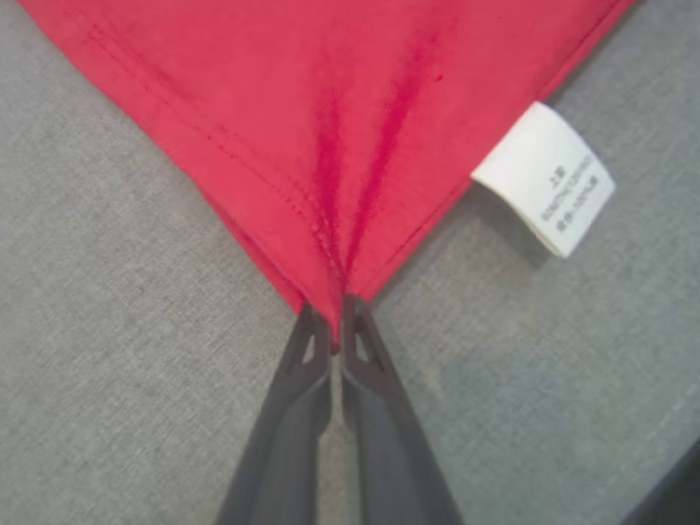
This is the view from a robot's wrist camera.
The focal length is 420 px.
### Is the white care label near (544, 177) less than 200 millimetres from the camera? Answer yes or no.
Yes.

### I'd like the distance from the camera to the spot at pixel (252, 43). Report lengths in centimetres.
14.6 centimetres.

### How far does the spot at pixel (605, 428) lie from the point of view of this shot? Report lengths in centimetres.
10.7 centimetres.

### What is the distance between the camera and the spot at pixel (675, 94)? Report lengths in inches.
5.0 inches.

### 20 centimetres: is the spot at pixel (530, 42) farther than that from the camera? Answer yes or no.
No.

